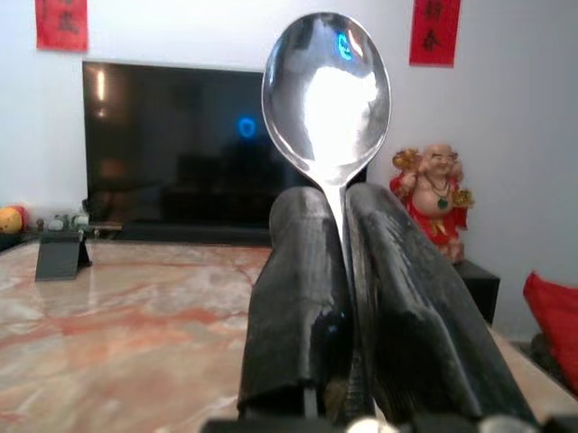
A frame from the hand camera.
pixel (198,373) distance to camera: 0.395 m
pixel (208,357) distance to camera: 0.425 m
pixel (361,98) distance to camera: 0.111 m
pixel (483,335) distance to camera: 0.067 m
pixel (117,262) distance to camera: 0.764 m
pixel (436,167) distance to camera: 1.446 m
